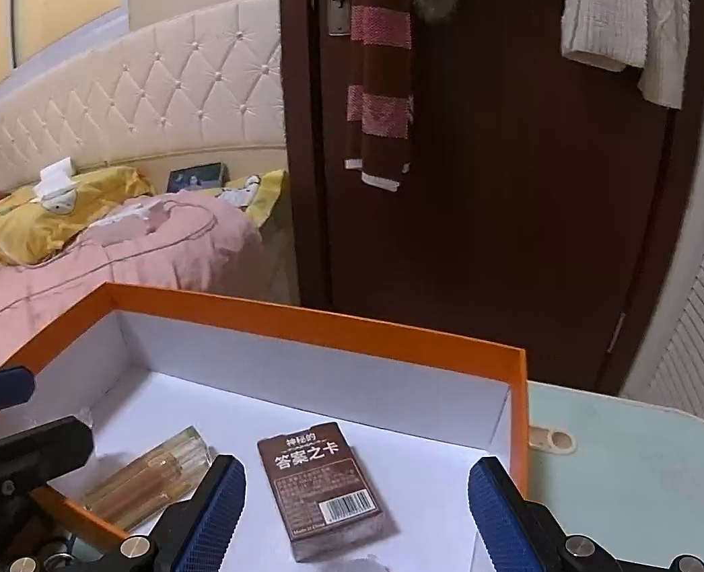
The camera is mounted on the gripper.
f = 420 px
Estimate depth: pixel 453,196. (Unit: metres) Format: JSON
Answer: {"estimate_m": 0.768}
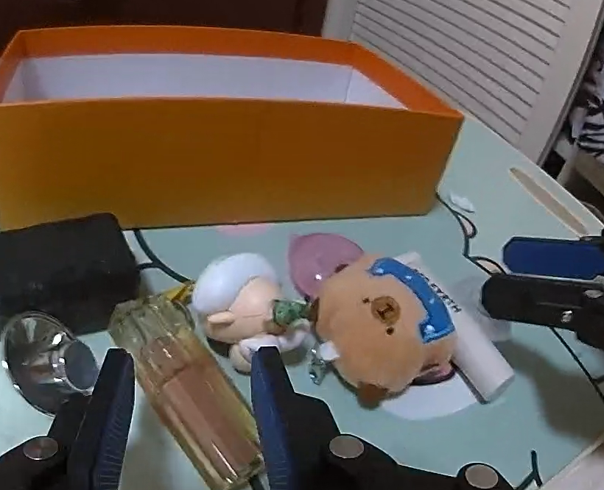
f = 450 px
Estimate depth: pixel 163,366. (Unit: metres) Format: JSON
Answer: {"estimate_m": 0.129}
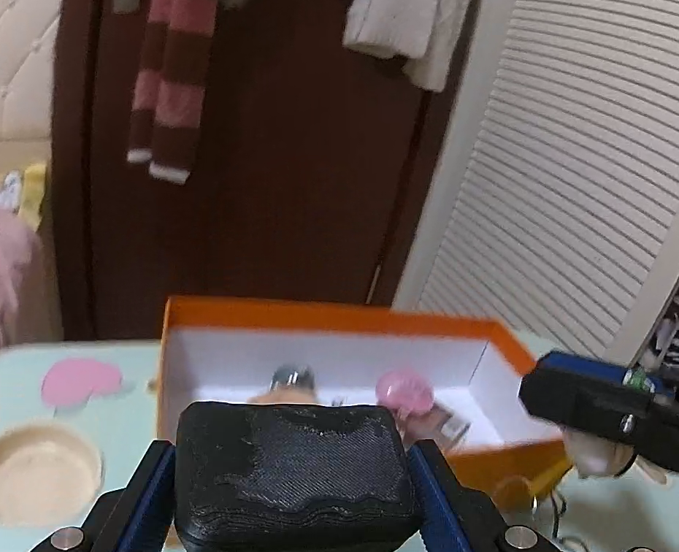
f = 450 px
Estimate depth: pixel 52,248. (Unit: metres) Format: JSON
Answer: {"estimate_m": 0.737}
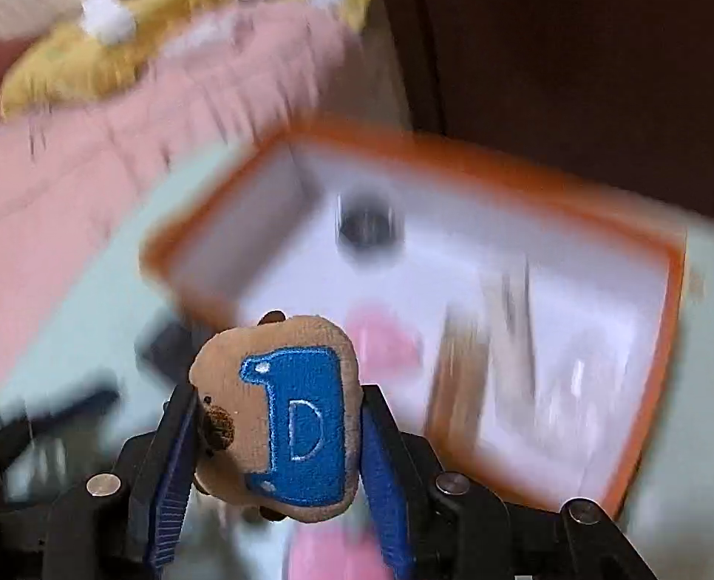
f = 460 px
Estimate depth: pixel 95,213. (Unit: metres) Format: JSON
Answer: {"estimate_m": 0.513}
